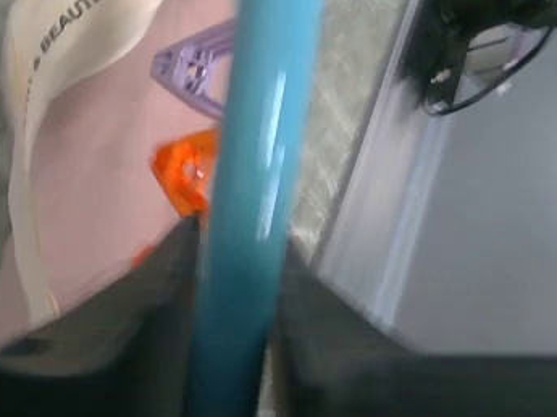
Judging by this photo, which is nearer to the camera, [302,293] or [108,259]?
[302,293]

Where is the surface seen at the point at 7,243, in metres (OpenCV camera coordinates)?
(-0.151, 0.019, 0.349)

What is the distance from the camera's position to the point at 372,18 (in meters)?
0.542

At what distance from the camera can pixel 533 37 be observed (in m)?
0.597

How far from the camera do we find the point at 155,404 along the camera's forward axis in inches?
3.08

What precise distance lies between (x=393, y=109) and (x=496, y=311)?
23.0cm

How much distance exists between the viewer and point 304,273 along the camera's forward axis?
0.109 metres

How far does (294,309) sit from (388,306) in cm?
45.6

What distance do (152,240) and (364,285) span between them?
195mm

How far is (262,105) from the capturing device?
8.4 centimetres

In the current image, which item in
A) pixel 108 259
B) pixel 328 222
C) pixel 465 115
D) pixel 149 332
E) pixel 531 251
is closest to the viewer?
pixel 149 332

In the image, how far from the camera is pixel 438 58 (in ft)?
1.893

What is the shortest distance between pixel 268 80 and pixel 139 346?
0.038 m

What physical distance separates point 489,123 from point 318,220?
253 millimetres

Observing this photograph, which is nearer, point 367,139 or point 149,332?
point 149,332

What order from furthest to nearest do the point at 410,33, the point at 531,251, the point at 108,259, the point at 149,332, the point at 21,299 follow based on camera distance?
the point at 531,251, the point at 410,33, the point at 108,259, the point at 21,299, the point at 149,332

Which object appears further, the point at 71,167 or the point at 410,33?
the point at 410,33

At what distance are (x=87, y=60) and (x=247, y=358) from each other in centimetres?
20.9

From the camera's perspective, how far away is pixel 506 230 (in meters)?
0.646

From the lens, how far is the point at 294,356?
75 mm

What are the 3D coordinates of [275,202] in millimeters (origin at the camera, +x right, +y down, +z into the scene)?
(0, -1, 87)

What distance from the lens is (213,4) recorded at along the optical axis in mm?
428

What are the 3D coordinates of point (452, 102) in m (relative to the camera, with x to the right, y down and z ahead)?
(0.162, -0.099, 0.589)
